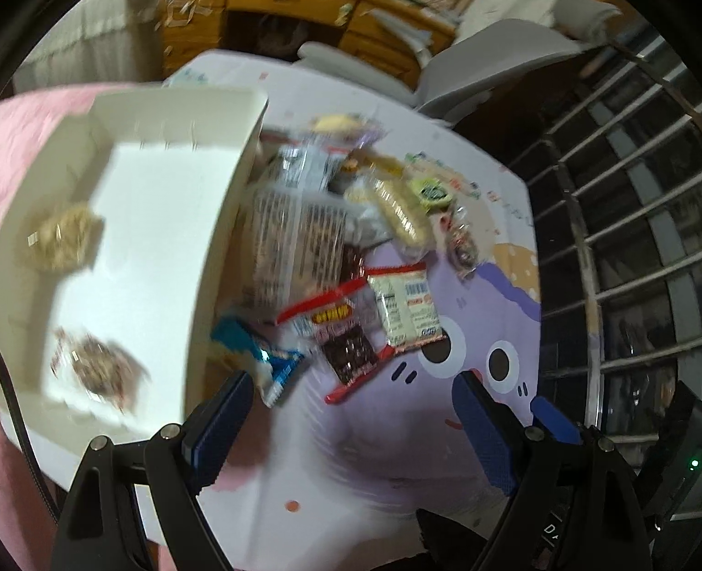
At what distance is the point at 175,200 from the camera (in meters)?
0.238

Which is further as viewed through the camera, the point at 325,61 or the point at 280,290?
the point at 325,61

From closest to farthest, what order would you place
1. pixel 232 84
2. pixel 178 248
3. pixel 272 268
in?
pixel 272 268, pixel 178 248, pixel 232 84

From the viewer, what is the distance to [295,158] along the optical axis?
231mm

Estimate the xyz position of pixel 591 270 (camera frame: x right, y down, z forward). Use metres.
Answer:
(0.423, -0.033, 0.362)

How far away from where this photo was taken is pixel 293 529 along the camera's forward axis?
17.9 centimetres

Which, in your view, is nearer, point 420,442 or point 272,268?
point 272,268

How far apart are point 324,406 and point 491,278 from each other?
26.2cm

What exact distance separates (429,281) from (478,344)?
9.5 centimetres

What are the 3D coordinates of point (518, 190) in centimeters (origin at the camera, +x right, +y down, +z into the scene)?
(31.8, -18.5, 44.7)

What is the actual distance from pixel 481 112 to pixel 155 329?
3.039 ft

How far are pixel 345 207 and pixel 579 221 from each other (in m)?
0.487

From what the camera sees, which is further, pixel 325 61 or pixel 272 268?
pixel 325 61

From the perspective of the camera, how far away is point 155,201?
9.09 inches

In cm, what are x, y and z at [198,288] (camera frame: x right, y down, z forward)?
(-8.5, 0.1, 14.2)

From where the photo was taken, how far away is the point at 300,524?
0.599 feet

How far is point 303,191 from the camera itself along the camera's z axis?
221mm

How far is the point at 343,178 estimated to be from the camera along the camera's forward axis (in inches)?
11.19

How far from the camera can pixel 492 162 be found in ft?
1.461

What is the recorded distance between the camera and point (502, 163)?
708 mm

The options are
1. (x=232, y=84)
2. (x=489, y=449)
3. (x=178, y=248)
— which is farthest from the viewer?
(x=232, y=84)

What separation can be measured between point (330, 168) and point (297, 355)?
6.55 inches

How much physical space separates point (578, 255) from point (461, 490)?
445 millimetres
